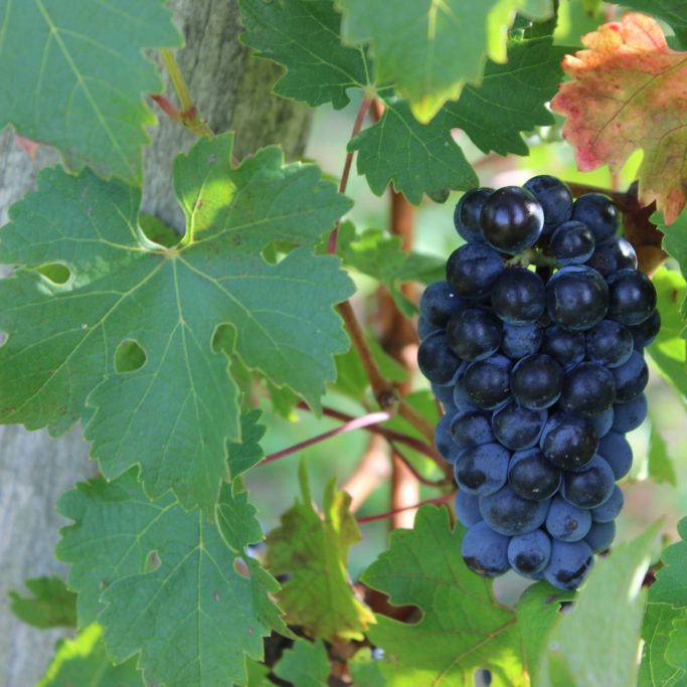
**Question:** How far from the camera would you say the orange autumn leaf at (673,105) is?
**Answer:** I'd estimate 18.6 in.

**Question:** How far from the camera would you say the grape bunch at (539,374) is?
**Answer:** I'd estimate 18.4 in.

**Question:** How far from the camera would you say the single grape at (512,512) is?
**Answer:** I'd estimate 19.0 in.

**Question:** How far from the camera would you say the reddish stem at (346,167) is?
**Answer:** I'd estimate 20.8 in.

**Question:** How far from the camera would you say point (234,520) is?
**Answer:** I'd estimate 19.5 in.

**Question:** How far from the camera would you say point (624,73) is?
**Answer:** I'd estimate 18.5 in.

